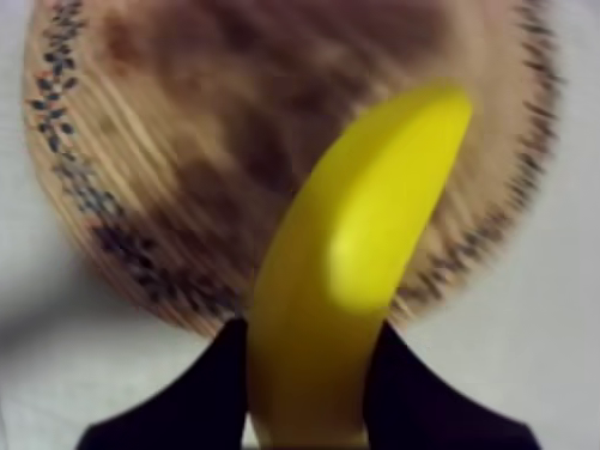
1. Depth estimate for pixel (515, 365), please. Roughly is fine. Say it as you would aloud.
Thirty centimetres.
2. Need depth of pixel (65, 269) from the camera. Roughly is fine. Say it as you would aloud.
Twenty-three centimetres.
3. Give me the depth of pixel (271, 233). Roughly is fine. Say it as you would aloud.
Twenty-four centimetres.
4. Which has the larger distance to the camera, pixel (586, 417) or pixel (300, 145)?
Pixel (586, 417).
5. How distant is pixel (271, 233) from pixel (580, 172)? Roughly is fine. Say it as you would aloud.
Twenty-one centimetres.
6. what depth is pixel (507, 236) at
Roughly is fine. Say it as you would aloud.
Twenty-six centimetres.
7. Depth to pixel (580, 172), please. Roughly is fine. Say it as you would aloud.
Twenty-seven centimetres.
8. How far are pixel (300, 145) and pixel (586, 417) from each other? Roughly is fine. Say it as you would aloud.
Thirty-five centimetres.
